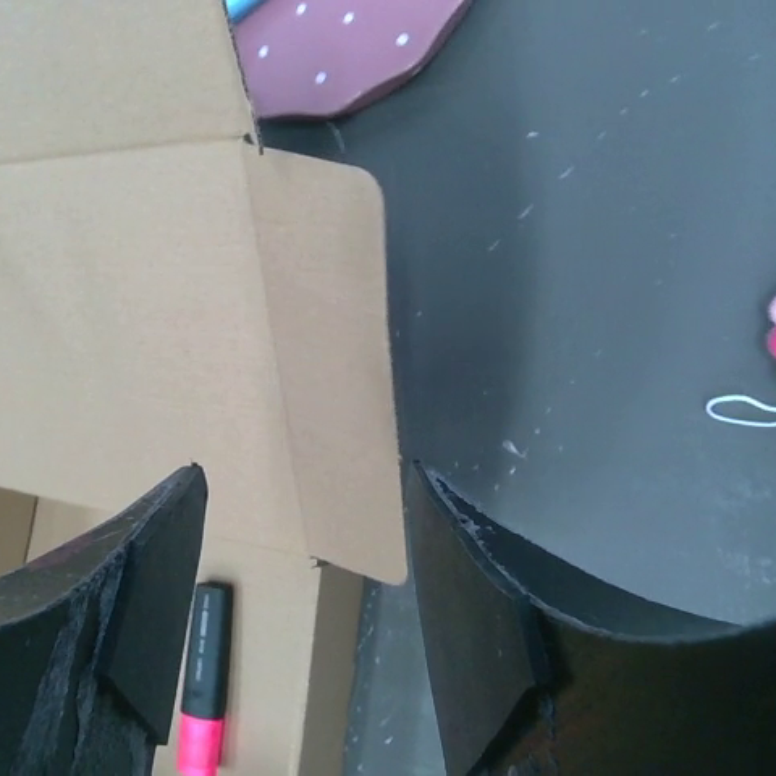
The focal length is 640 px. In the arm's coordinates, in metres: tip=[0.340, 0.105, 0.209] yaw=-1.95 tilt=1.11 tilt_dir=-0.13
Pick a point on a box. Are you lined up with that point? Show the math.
Box: at (80, 291)
Spot straight below the gripper: (477, 496)
Gap right in the picture ≈ -0.132 m
Gap up in the picture ≈ 0.082 m
Picture right, in the arm's axes = (cos(yaw), sin(yaw)) = (cos(-1.95), sin(-1.95)) = (-0.370, -0.929)
Picture up, in the arm's axes = (-sin(yaw), cos(yaw)) = (0.929, -0.370)
Move = gap right · picture right + gap up · picture up = -0.132 · (-0.370, -0.929) + 0.082 · (0.929, -0.370) = (0.125, 0.092) m
Target = tip + move = (0.340, 0.105) + (0.125, 0.092) = (0.465, 0.197) m
Length of the move = √(0.125² + 0.092²) = 0.155 m
Lined up (within 0.02 m)? 0.155 ≥ 0.02, so no
